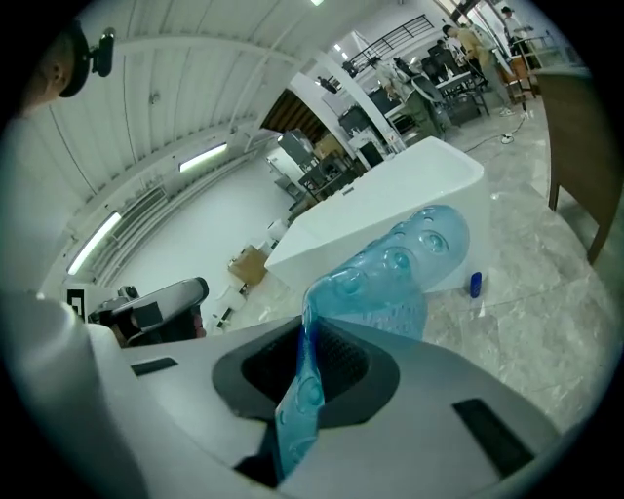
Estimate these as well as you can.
Input: Compute the depth of the spot at (280, 119) in camera coordinates.
[A] 3.2m
[B] 2.0m
[C] 5.1m
Output: [A] 3.2m
Input: Which is closer: the spot at (298, 145), the spot at (252, 167)?
[A] the spot at (298, 145)
[B] the spot at (252, 167)
Output: [A] the spot at (298, 145)
Input: Could you estimate how far the spot at (231, 193) is from the camera?
[A] 7.4m
[B] 30.2m
[C] 15.0m
[D] 3.7m
Output: [D] 3.7m
Input: the spot at (397, 145) further than 1.9m from cam
[A] Yes
[B] No
Output: [B] No
Input: Which is the far one, the spot at (325, 143) or the spot at (259, 215)?
[A] the spot at (325, 143)
[B] the spot at (259, 215)
Output: [B] the spot at (259, 215)
